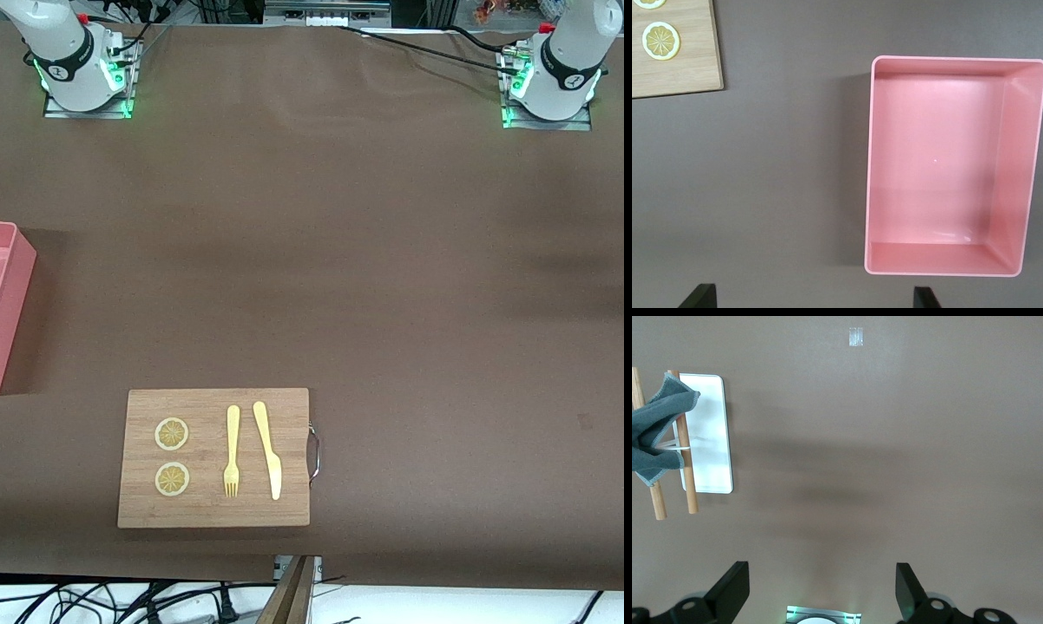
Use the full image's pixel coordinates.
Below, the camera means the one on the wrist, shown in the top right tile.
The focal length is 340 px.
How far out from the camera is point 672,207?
59.8 centimetres

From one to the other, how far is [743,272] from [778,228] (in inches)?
4.42

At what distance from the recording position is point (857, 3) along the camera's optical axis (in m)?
0.545

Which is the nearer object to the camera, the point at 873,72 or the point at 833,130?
the point at 873,72

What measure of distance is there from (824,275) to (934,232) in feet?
0.708

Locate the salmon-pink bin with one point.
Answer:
(869, 170)

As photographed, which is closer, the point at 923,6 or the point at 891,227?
the point at 923,6

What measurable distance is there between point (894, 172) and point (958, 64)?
0.201m

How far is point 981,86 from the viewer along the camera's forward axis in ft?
1.825

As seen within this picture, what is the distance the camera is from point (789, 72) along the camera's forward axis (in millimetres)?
563

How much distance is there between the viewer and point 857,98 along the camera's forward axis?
0.565 m

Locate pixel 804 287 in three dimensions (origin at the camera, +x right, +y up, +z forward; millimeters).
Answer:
(-63, -250, 612)

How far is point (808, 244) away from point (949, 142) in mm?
307

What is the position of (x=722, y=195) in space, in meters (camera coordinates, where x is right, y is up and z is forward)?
(-0.204, -0.075, 0.593)

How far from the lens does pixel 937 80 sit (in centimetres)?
55.7

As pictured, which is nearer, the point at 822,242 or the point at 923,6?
the point at 923,6

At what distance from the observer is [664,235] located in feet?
1.984

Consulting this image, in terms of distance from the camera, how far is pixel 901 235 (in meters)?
0.595
